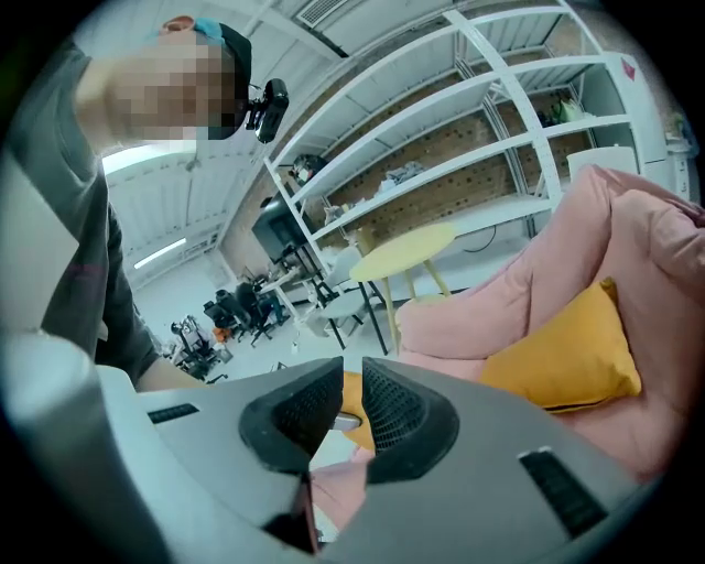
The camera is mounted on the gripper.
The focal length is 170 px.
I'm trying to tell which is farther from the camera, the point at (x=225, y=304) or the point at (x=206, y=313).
the point at (x=206, y=313)
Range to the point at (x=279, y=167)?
1.47 metres
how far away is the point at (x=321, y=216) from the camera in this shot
2.22 metres
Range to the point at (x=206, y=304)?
3.83 metres
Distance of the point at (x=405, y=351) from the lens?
0.58 metres
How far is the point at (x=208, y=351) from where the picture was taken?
3.29 metres
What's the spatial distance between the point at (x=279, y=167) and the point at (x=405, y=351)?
1.94 metres
